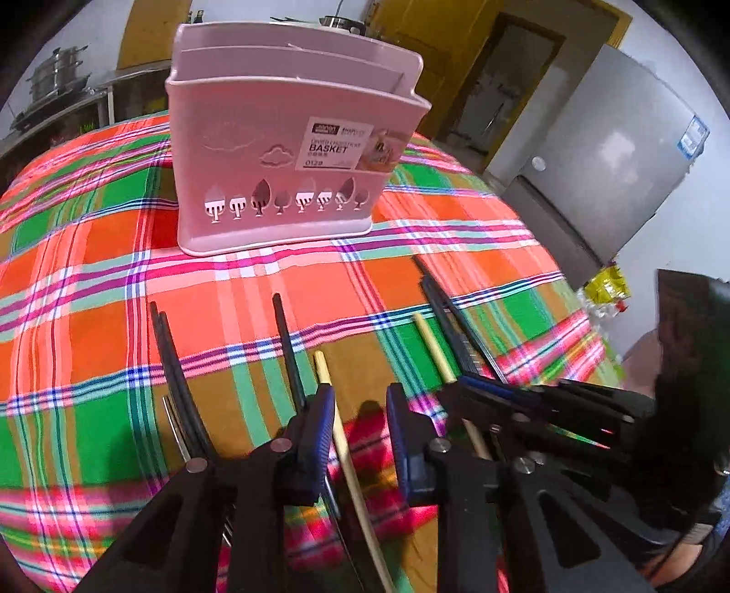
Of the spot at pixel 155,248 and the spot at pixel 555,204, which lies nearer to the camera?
The spot at pixel 155,248, I think.
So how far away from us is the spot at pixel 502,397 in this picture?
That's 127 millimeters.
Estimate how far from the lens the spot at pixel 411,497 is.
Around 64 millimeters.
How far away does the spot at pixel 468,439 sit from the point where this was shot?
The depth is 143 millimeters.
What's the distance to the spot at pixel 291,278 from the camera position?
163 millimeters or so.
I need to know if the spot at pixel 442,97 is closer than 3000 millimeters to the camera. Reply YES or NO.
YES
